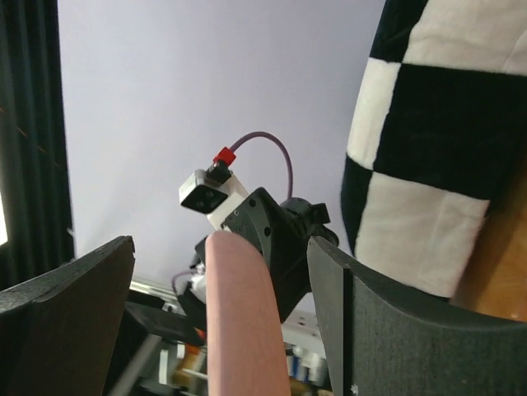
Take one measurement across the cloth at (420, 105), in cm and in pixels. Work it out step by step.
Actual size ≈ 21.5 cm
Edge pixels: (363, 77), (516, 152)
Size in the image = √((516 - 363)² + (152 - 77)²) = 170 px
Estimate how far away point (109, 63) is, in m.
0.891
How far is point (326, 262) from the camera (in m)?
0.119
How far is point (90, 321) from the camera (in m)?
0.103
